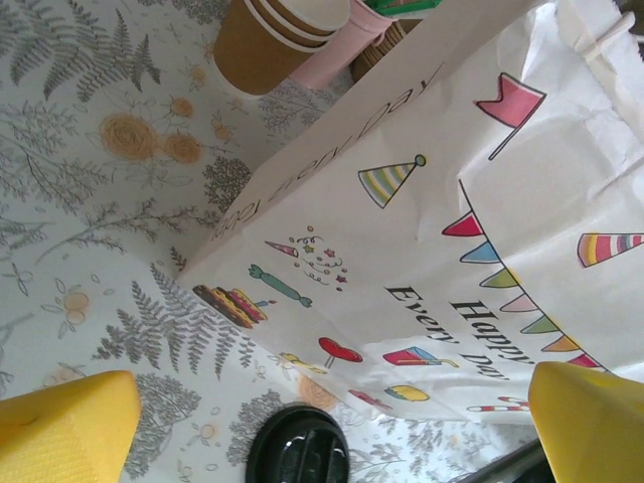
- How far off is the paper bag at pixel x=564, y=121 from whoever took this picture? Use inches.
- 4.3 inches
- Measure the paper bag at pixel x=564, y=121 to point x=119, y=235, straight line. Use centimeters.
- 26.9 centimeters
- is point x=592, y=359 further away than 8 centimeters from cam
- yes
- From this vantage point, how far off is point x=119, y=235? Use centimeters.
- 27.3 centimeters
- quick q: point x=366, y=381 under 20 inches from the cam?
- yes
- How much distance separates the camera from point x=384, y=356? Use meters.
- 0.228 meters
